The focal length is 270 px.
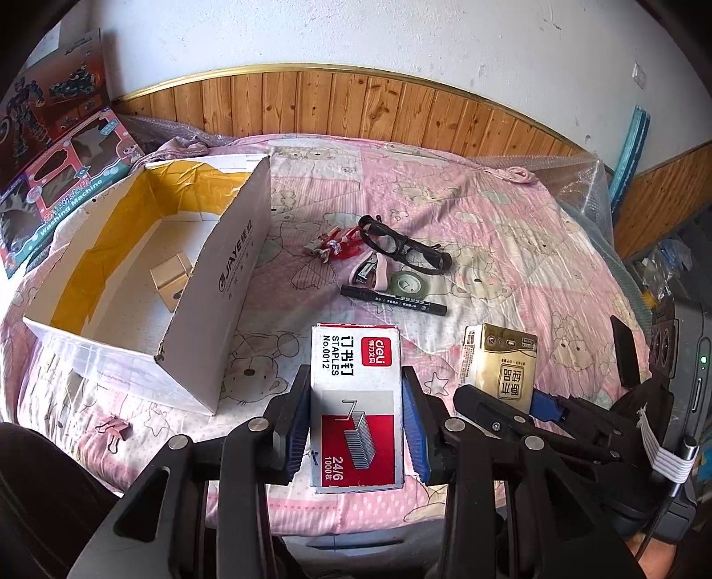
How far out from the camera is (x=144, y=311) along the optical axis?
0.912 ft

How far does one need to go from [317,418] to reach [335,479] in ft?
0.085

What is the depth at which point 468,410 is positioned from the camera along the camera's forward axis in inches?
5.70

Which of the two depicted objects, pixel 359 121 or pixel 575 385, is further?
pixel 359 121

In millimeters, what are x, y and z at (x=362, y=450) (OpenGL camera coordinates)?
(2, -57, -94)

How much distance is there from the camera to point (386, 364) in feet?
0.364

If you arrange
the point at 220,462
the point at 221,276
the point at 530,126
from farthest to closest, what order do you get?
the point at 530,126 → the point at 221,276 → the point at 220,462

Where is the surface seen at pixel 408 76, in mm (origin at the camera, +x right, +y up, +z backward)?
(138, 590, -525)

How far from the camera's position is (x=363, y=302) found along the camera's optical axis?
1.101ft

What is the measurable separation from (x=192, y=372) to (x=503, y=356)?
22.4 cm

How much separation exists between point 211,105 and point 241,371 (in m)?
0.732

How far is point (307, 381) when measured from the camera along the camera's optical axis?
0.105m

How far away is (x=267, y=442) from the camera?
0.073m

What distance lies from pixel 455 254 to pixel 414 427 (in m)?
0.385

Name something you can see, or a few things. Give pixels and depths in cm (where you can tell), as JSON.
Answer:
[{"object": "pink binder clip", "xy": [114, 430]}, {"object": "open white cardboard box", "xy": [214, 285], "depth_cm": 21.8}, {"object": "tape roll", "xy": [406, 283], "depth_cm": 36.7}, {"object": "pink stapler", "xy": [369, 271], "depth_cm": 34.6}, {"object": "black marker", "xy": [394, 301], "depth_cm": 33.0}]

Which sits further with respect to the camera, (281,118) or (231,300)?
(281,118)

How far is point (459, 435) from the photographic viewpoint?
0.072 metres

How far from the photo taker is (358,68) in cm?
50.7
